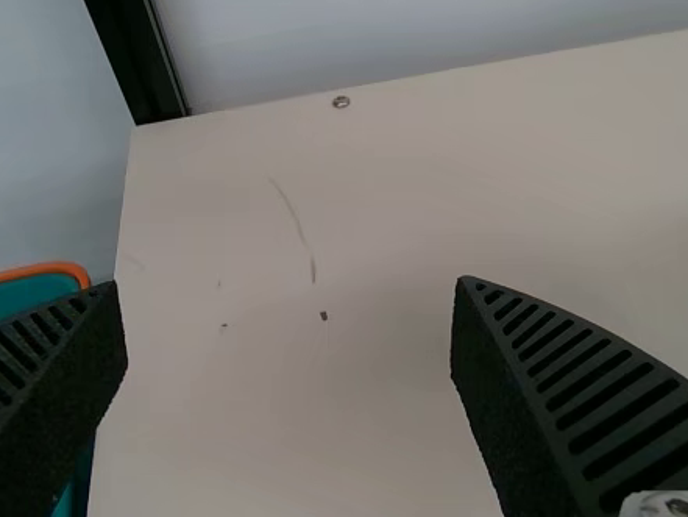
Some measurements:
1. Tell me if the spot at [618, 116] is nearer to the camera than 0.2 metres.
No.
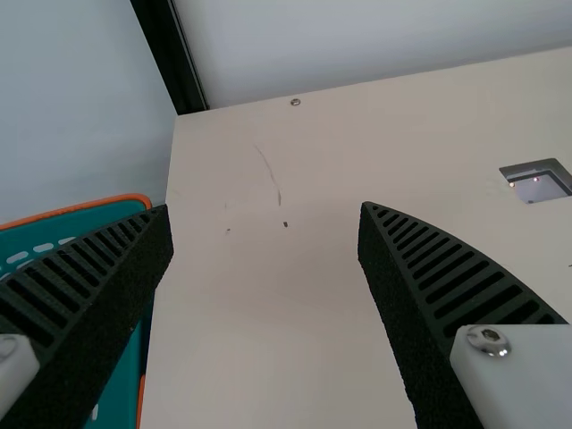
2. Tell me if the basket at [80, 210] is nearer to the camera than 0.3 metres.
No.
